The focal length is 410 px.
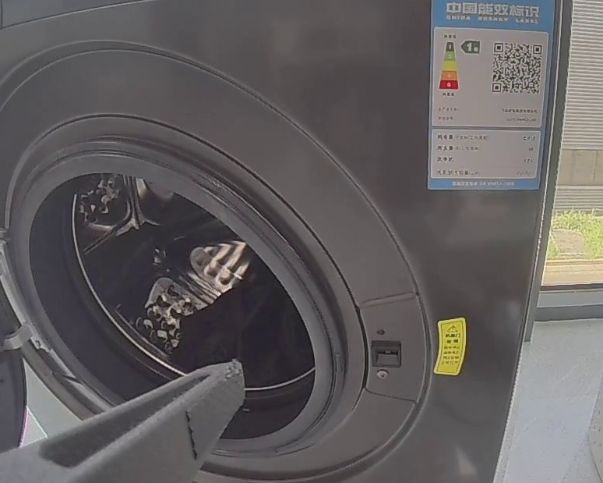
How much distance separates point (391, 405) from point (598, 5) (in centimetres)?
83.6

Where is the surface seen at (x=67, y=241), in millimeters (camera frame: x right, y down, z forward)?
(-258, 8, 438)

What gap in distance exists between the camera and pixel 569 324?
894mm

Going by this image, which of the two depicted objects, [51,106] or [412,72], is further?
[51,106]

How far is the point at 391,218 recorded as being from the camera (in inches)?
9.47

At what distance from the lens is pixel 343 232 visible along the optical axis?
10.31 inches

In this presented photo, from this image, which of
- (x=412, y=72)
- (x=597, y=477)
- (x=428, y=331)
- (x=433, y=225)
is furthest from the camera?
(x=597, y=477)

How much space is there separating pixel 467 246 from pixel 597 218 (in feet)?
2.71

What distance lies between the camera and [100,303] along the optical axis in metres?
0.49

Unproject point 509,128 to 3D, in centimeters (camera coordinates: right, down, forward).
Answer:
(11.2, -6.0, 19.4)

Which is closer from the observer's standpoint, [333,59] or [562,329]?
[333,59]

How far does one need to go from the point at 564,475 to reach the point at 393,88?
29.23 inches

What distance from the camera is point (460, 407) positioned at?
308mm

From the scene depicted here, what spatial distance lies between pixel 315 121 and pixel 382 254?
0.10 metres

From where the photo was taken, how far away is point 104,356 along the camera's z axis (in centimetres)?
46.9

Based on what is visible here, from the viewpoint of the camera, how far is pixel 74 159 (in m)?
0.30

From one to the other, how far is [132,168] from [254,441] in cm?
28.3

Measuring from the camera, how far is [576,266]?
2.894 feet

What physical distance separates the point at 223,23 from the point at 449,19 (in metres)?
0.13

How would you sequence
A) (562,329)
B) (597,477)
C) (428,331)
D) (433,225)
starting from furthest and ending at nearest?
1. (562,329)
2. (597,477)
3. (428,331)
4. (433,225)

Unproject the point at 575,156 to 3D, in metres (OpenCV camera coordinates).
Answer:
(0.608, -0.177, 0.753)

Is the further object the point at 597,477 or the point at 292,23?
the point at 597,477

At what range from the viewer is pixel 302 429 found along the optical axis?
37.3cm
